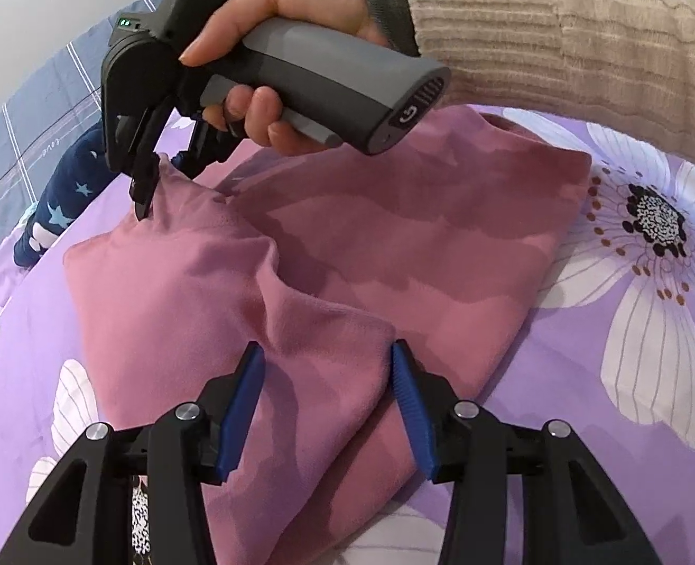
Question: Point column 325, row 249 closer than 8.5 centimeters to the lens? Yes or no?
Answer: No

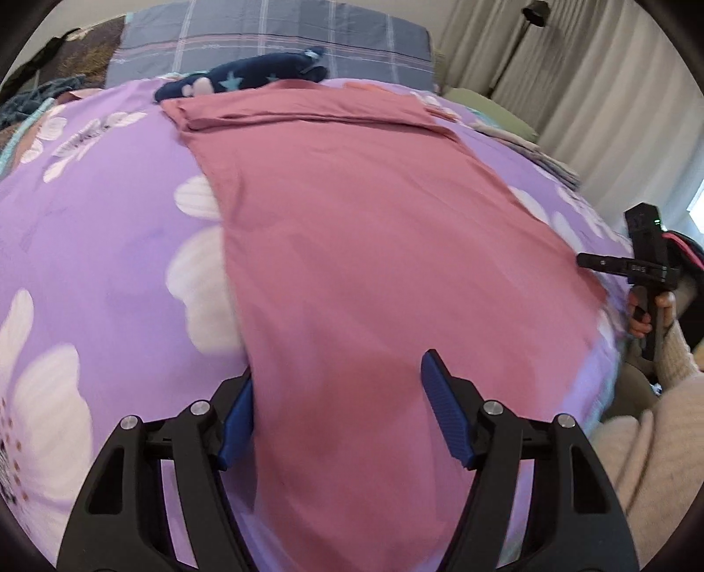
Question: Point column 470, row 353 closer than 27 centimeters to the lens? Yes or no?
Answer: Yes

